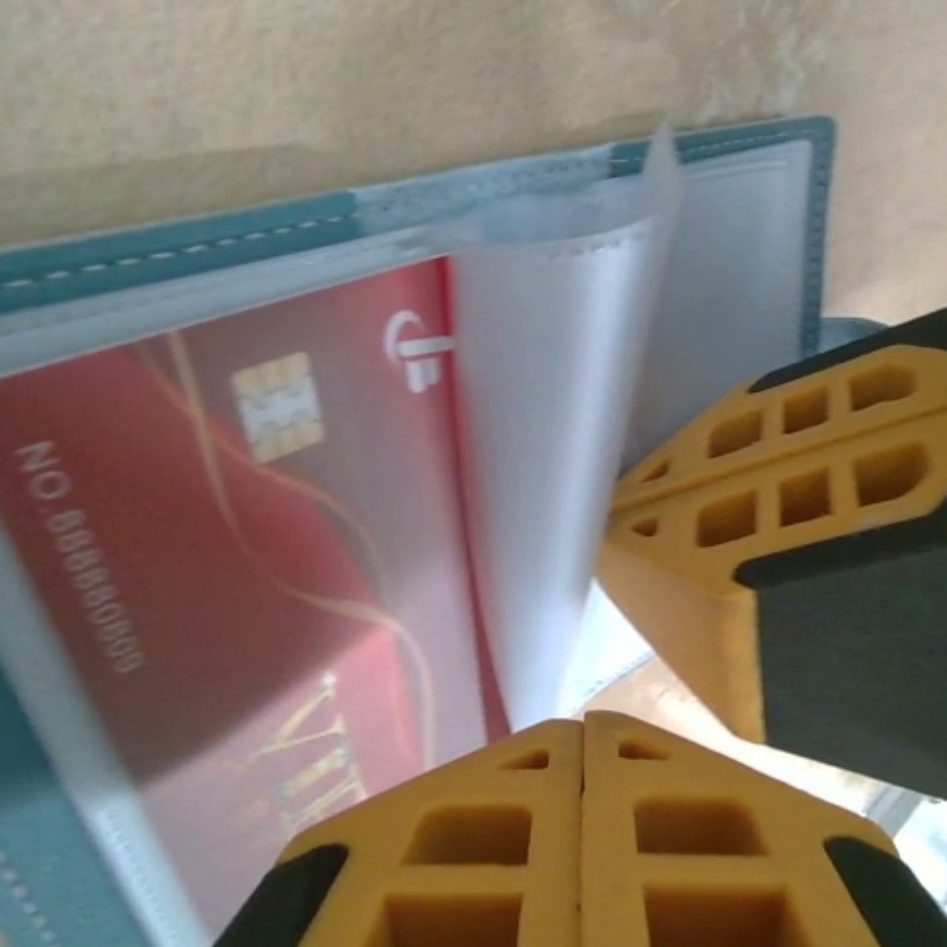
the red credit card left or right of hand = Left
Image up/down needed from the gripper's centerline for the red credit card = Up
